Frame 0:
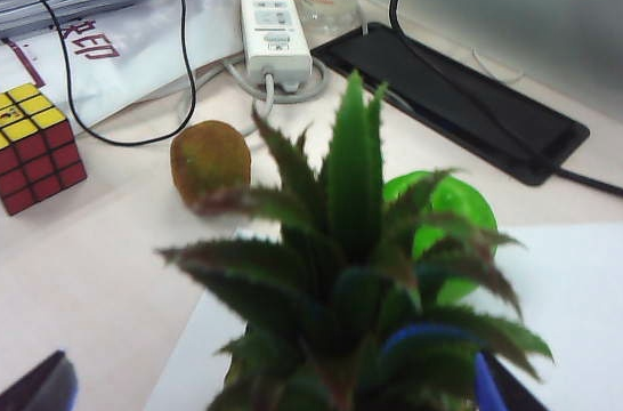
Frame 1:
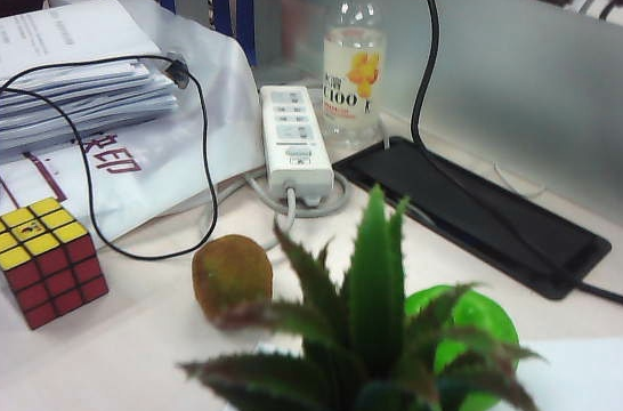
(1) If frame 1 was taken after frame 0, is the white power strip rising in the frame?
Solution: no
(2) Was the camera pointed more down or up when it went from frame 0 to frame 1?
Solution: up
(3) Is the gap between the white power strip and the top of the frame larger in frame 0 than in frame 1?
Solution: no
